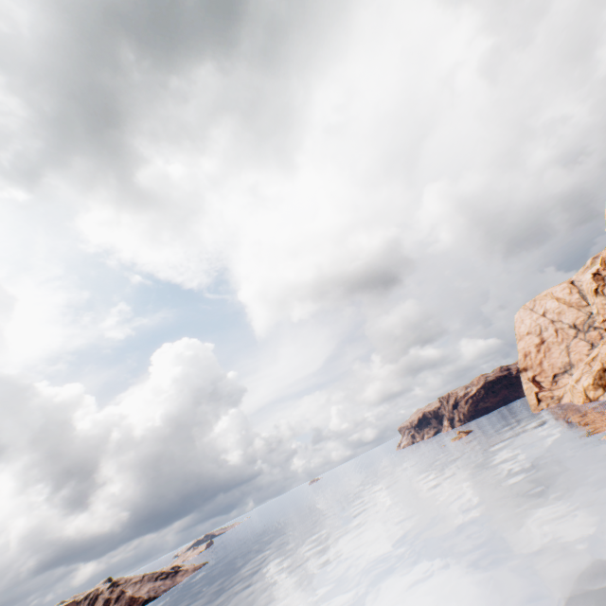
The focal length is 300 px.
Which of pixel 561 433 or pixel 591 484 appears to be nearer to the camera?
pixel 591 484

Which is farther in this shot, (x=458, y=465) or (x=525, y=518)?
(x=458, y=465)

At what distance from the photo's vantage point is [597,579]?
18.3 meters

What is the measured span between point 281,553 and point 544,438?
58714 mm

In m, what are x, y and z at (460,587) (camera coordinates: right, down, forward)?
(12.57, 22.68, 24.16)

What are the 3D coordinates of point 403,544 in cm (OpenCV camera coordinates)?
(1268, 3042, 3809)

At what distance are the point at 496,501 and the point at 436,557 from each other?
12135 mm

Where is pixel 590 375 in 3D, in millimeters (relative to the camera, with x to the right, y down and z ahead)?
(60315, 15203, 63594)

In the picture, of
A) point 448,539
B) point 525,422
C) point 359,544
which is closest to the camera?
point 448,539

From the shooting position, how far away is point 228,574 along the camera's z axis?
241 ft

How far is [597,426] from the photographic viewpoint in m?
46.0

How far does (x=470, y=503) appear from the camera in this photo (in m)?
40.9

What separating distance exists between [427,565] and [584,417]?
149ft

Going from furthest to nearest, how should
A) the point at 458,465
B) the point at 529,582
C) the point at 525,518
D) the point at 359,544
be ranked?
the point at 458,465
the point at 359,544
the point at 525,518
the point at 529,582

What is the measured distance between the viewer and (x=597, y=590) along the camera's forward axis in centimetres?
1759

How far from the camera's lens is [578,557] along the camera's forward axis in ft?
68.9

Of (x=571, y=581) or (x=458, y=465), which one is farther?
(x=458, y=465)

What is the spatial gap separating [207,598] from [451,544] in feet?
183

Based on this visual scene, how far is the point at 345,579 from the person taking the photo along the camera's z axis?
36594 millimetres

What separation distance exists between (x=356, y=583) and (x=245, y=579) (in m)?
39.2

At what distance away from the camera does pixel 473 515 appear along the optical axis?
36.3 metres

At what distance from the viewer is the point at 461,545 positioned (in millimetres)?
30641

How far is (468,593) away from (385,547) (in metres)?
20.1
